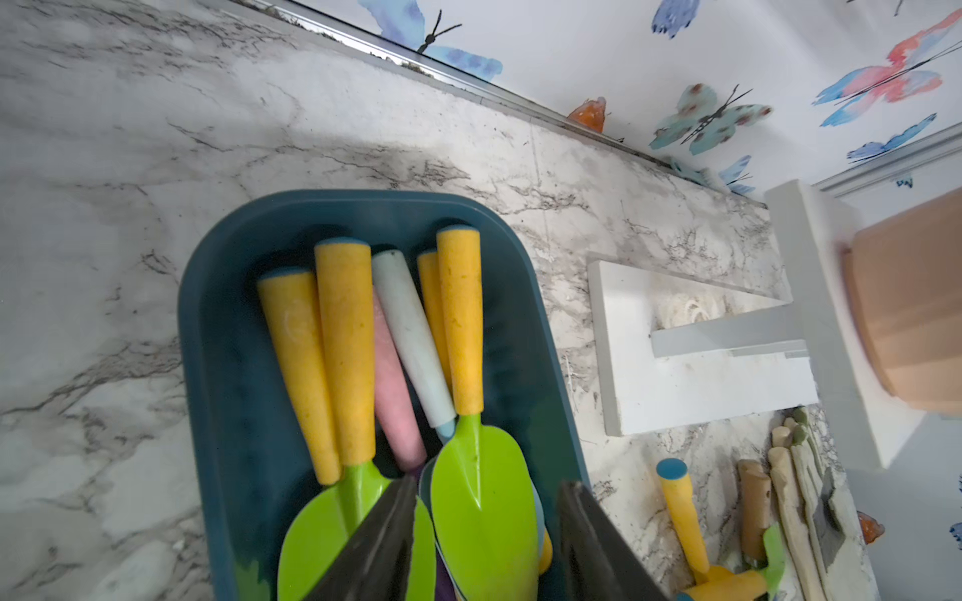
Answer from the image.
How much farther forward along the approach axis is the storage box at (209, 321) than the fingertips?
47 millimetres
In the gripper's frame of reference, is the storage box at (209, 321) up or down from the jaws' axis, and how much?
up: 27 millimetres
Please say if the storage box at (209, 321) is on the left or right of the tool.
left
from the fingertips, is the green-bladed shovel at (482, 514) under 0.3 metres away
yep
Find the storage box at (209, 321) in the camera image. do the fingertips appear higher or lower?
lower
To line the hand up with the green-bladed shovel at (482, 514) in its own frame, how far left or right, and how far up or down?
left: 2 millimetres and down: 100 millimetres
